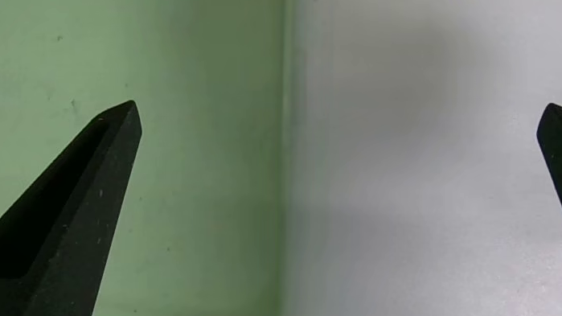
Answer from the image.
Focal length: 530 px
Given point column 178, row 289 and point column 377, row 11, return the one closer to the camera. Use a full sentence.

In this photo, of point column 178, row 289 and point column 377, row 11, the one closer to the camera is point column 377, row 11.

When you look at this picture and think about how far things are from the camera, which would you say is nearer, point column 6, row 82 or point column 503, row 206? Use a full sentence.

Weighing point column 6, row 82 against point column 503, row 206 for camera distance, the nearer is point column 503, row 206.

What's the depth of the tray at column 203, row 108 in this frame (metres)? Use a full sentence.

From the lens, the tray at column 203, row 108 is about 0.235 m away.

